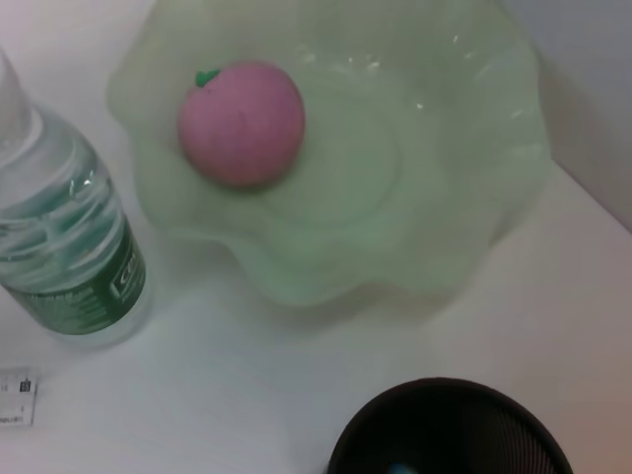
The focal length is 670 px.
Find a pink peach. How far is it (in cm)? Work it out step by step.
Location: (243, 120)
Edges: (190, 160), (299, 94)
Size in pixels = sqrt((299 - 190)^2 + (160 - 94)^2) = 127 px
Real size: about 6.5 cm
Distance = focal length * real size / size in pixels = 670 * 6.5 / 127 = 34.3 cm
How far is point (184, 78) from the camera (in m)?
0.36
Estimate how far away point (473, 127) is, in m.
0.36
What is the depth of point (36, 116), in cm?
21.7
